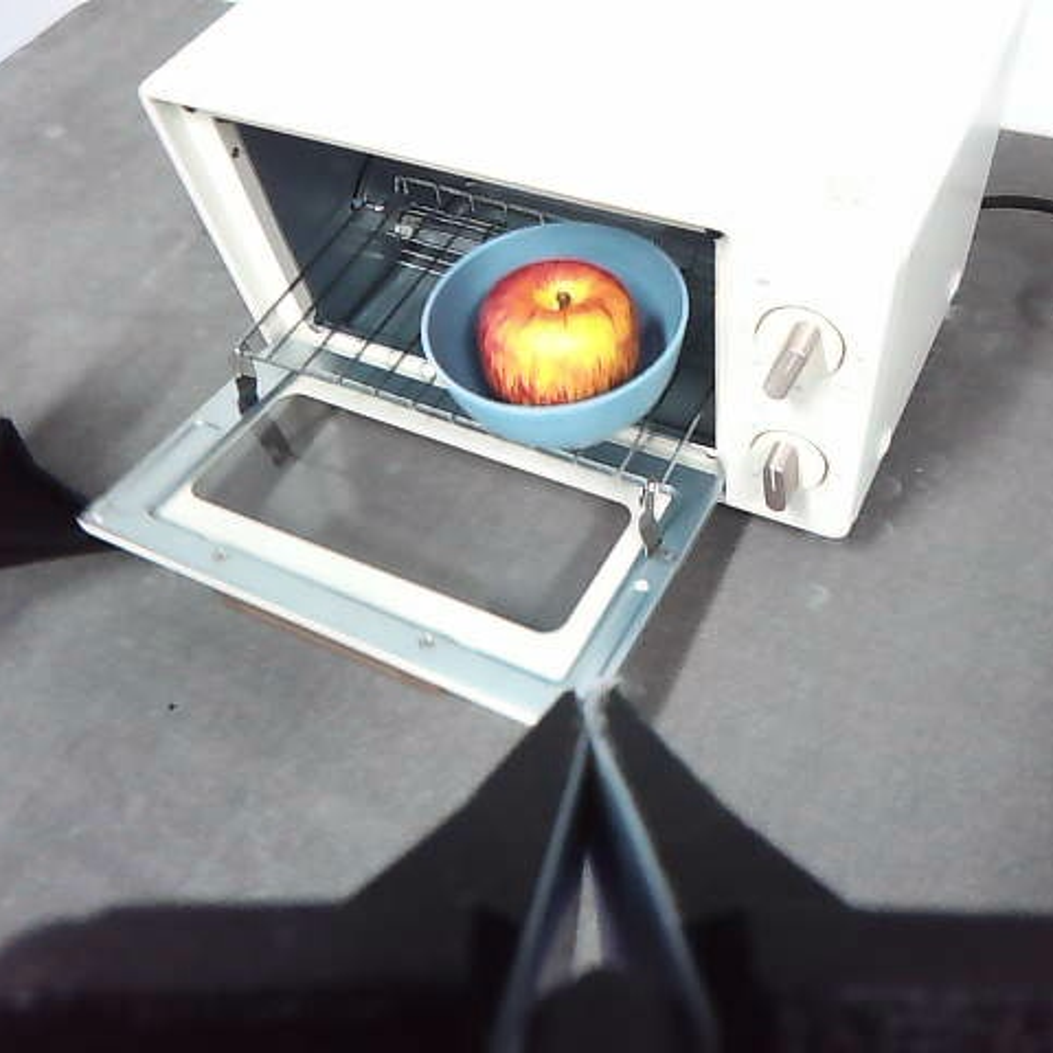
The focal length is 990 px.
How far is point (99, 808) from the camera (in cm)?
47.3
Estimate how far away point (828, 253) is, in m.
0.355
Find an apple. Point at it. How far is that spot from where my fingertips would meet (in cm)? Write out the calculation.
Where the fingertips would meet: pixel (593, 714), depth ≈ 13.4 cm
Apple: pixel (560, 330), depth ≈ 42.2 cm
Ahead = object depth − fingertip depth = 42.2 − 13.4 = 28.8 cm
Right of the fingertips ≈ -1.4 cm
Down from the fingertips ≈ -10.9 cm
Distance = √(ahead² + right² + down²) = √(28.8² + (-1.4)² + (-10.9)²) = 30.8 cm
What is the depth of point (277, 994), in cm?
5.2
